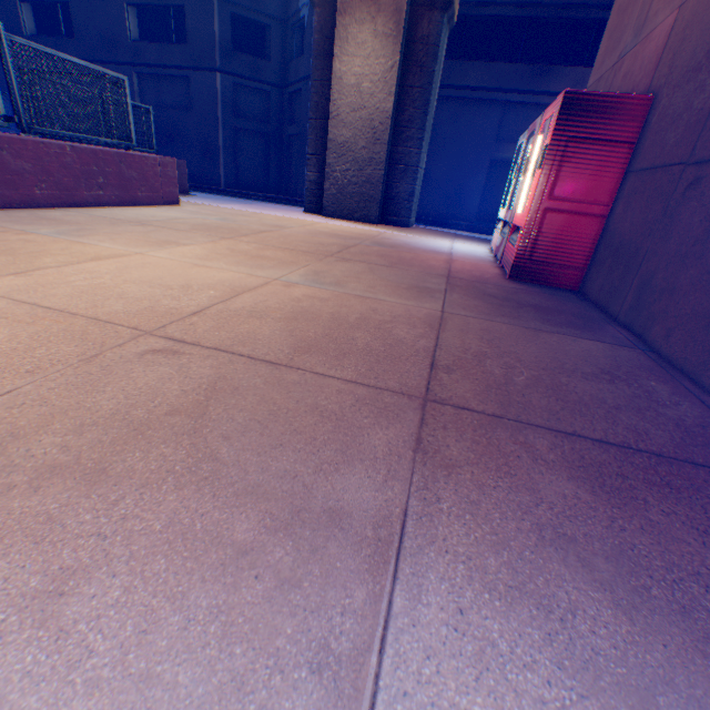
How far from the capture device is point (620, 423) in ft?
5.49

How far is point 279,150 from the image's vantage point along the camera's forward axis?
22.3 meters

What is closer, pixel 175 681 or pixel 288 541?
pixel 175 681

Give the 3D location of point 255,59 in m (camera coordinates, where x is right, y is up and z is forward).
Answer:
(-5.53, 16.46, 19.77)

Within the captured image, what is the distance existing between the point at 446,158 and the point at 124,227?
17.6 meters

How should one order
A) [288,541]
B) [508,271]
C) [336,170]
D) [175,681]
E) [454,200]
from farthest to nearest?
[454,200] > [336,170] > [508,271] > [288,541] > [175,681]

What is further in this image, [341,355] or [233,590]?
[341,355]

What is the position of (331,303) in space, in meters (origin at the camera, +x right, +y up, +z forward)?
(-0.19, 0.41, 2.81)

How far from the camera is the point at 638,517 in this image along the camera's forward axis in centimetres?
115

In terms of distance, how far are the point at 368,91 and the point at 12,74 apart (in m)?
6.36

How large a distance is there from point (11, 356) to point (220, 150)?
23503 mm

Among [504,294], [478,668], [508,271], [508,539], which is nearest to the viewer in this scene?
[478,668]

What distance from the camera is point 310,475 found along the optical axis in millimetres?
1146

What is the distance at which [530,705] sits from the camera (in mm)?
682

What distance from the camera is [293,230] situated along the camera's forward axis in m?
6.52

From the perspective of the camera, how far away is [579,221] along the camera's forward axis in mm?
4168

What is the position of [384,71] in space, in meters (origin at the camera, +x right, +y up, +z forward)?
(0.65, 6.31, 7.90)

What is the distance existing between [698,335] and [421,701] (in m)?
2.72

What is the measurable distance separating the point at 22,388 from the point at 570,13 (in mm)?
22128

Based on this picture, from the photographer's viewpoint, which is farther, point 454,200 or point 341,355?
point 454,200

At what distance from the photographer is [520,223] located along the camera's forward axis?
4.54 meters

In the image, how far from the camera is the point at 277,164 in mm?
22594

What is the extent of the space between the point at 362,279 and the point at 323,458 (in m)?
2.72
